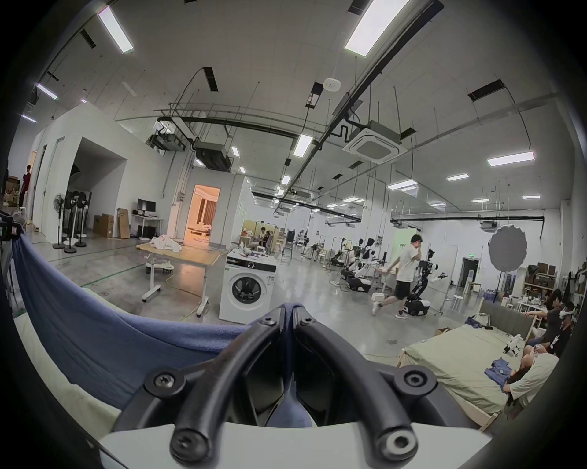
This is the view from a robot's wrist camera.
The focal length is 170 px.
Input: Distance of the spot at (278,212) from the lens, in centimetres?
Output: Approx. 851.5 centimetres
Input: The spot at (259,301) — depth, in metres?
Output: Approx. 1.950 metres
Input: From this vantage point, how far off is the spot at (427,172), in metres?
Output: Approx. 5.881 metres
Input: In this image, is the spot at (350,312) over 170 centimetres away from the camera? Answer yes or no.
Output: Yes
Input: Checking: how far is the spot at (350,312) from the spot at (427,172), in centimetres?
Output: Approx. 706.9 centimetres
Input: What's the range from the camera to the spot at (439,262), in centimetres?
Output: Approx. 322.8 centimetres
